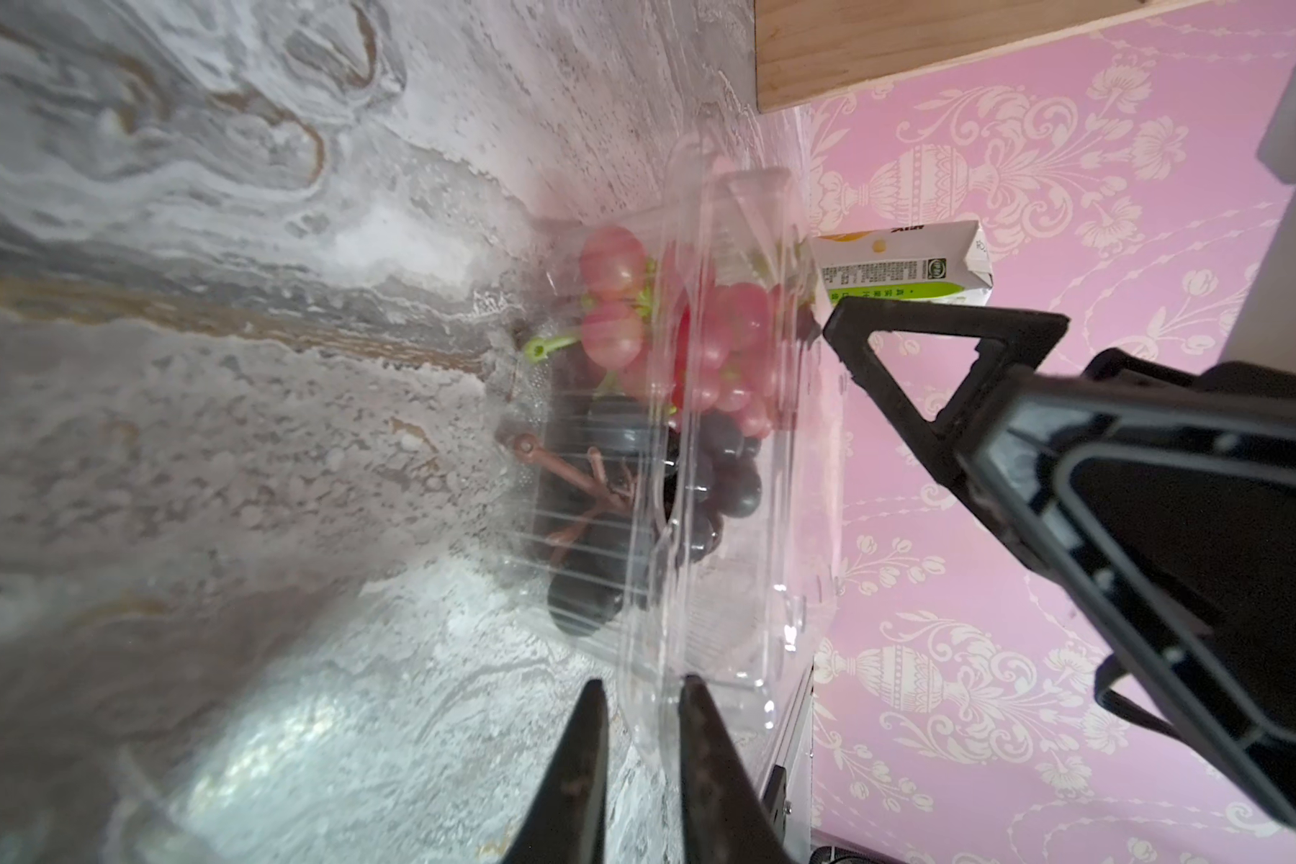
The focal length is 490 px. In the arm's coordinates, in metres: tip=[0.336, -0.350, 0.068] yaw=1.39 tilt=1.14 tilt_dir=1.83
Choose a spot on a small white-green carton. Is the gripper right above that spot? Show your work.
Small white-green carton: pixel (921, 262)
Going straight down, the gripper lands at: (447, 636)
Offset right in the picture ≈ 0.275 m
Offset up in the picture ≈ 0.130 m
Picture right, in the arm's axes = (cos(yaw), sin(yaw)) = (cos(1.39), sin(1.39)) = (0.180, 0.984)
Picture up, in the arm's axes = (-sin(yaw), cos(yaw)) = (-0.984, 0.180)
Move = offset right × picture right + offset up × picture up = 0.275 × (0.180, 0.984) + 0.130 × (-0.984, 0.180) = (-0.078, 0.294) m
Target = tip + move = (0.336, -0.350) + (-0.078, 0.294) = (0.258, -0.056) m
Distance to move = √((-0.078)² + 0.294²) = 0.304 m
Lined up (within 0.02 m)? 0.304 ≥ 0.02, so no
